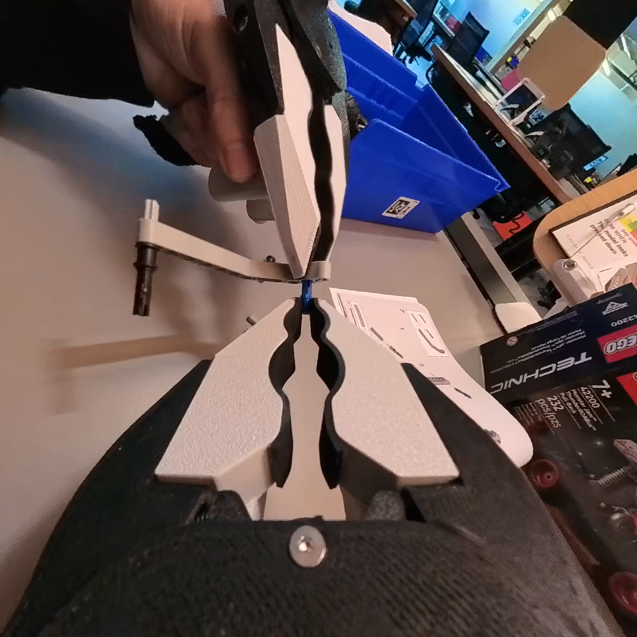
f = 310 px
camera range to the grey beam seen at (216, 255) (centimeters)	12.6
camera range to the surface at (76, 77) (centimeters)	16.9
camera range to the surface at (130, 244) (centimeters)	18.7
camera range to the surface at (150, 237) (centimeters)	10.1
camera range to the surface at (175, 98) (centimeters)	17.9
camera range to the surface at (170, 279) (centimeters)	19.0
